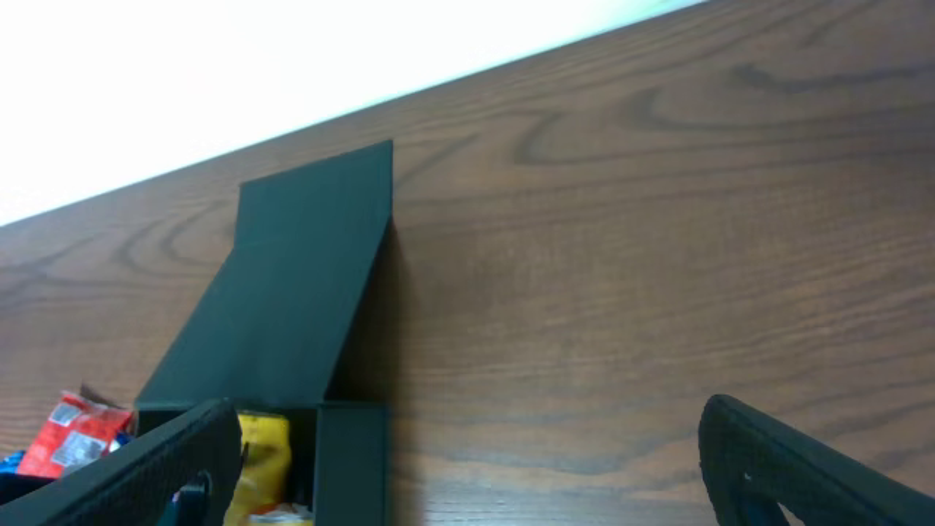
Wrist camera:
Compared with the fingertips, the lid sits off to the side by 17 cm to the left.
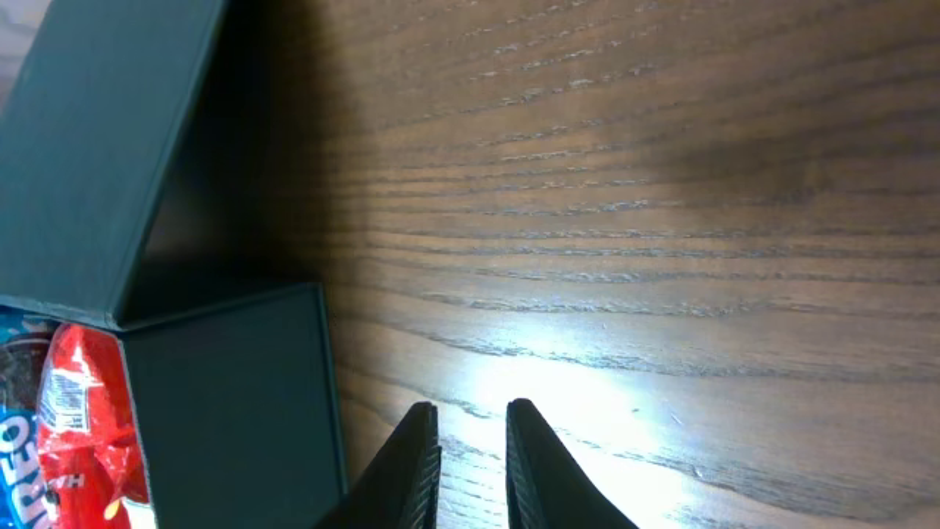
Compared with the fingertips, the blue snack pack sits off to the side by 22 cm to the left.
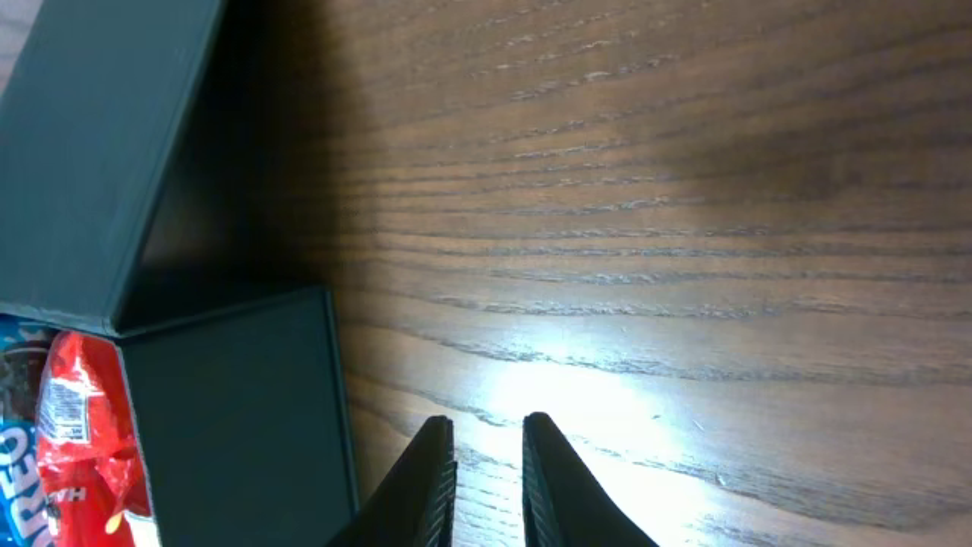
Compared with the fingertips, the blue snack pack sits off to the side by 22 cm to the left.
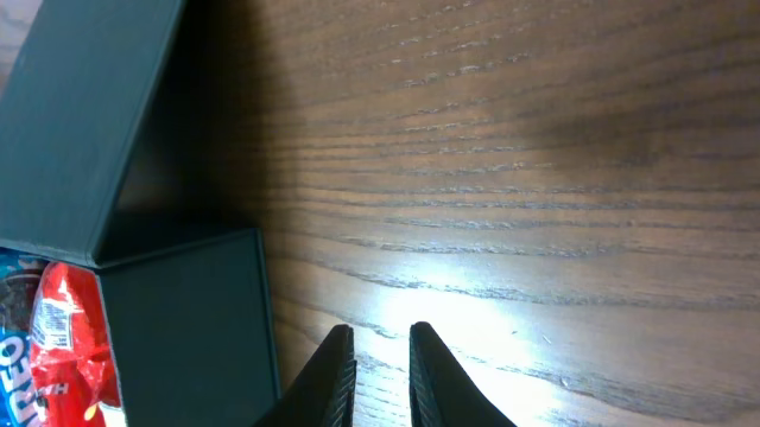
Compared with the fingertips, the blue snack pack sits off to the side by 22 cm to the left.
